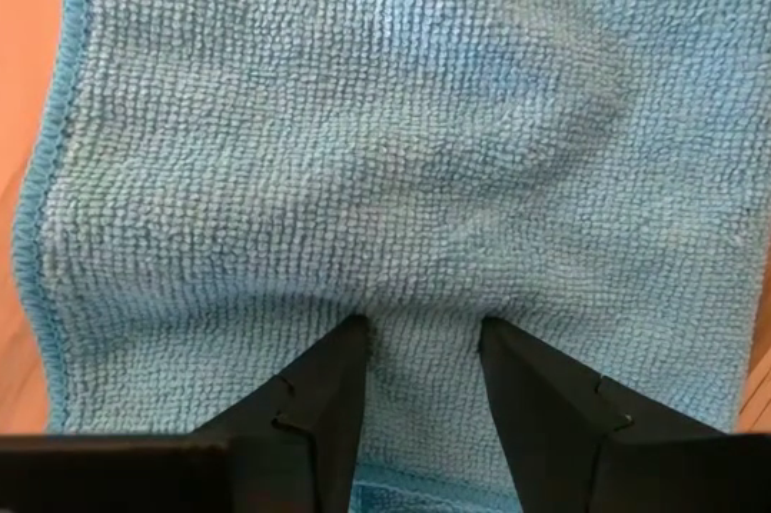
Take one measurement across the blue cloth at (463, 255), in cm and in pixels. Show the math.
Actual span ~ 16.3 cm
Opposite edges: (15, 255), (763, 255)
Apparent span = 763 - 15 = 748 px
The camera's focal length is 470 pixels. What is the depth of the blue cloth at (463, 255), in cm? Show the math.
Depth = focal length * actual span / apparent span = 470 * 16.3 / 748 = 10.2 cm
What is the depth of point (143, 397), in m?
0.107
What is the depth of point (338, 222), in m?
0.097
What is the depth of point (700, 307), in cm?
10.8
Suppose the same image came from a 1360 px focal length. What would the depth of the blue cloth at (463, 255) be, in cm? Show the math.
Depth = focal length * actual span / apparent span = 1360 * 16.3 / 748 = 29.6 cm
